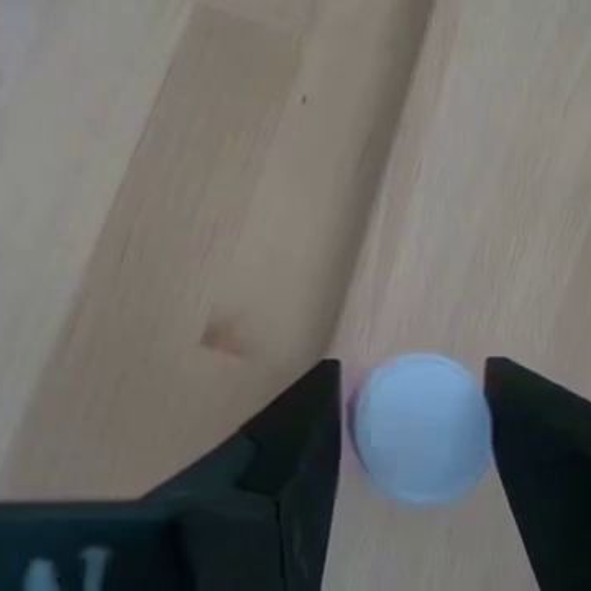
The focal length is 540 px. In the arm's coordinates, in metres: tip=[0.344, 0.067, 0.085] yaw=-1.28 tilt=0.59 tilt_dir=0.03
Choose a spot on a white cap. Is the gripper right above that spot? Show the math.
White cap: at (421, 412)
Spot straight below the gripper: (422, 383)
Offset right in the picture ≈ -0.005 m
Offset up in the picture ≈ -0.005 m
Picture right, in the arm's axes = (cos(yaw), sin(yaw)) = (cos(-1.28), sin(-1.28)) = (0.287, -0.958)
Picture up, in the arm's axes = (-sin(yaw), cos(yaw)) = (0.958, 0.287)
Move = offset right × picture right + offset up × picture up = -0.005 × (0.287, -0.958) + (-0.005) × (0.958, 0.287) = (-0.006, 0.003) m
Target = tip + move = (0.344, 0.067) + (-0.006, 0.003) = (0.338, 0.070) m
Distance to move = √((-0.006)² + 0.003²) = 0.007 m
Lined up (within 0.02 m)? 0.007 < 0.02, so yes
